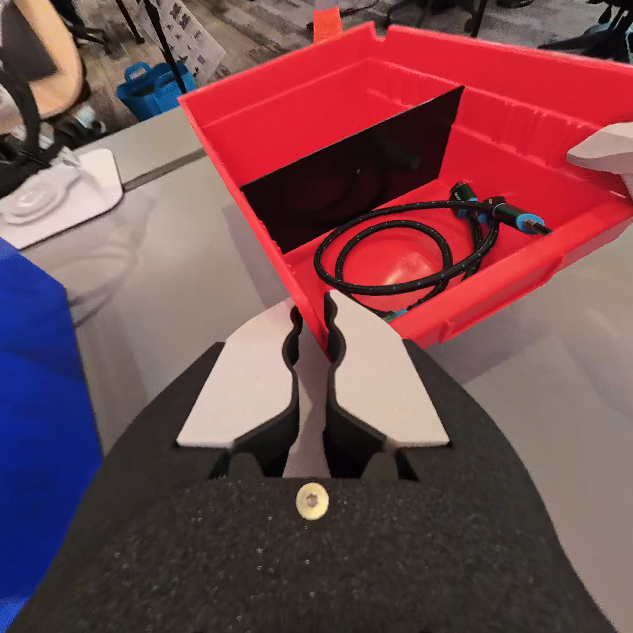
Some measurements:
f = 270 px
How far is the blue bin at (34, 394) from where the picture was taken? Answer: Close to 17.6cm.
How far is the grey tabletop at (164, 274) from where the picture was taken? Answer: Close to 28.3cm.
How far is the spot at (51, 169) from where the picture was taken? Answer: Close to 40.2cm.
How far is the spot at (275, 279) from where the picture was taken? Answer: Close to 26.1cm.
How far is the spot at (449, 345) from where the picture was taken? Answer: Close to 20.8cm.
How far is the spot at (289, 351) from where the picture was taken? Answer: Close to 9.6cm.
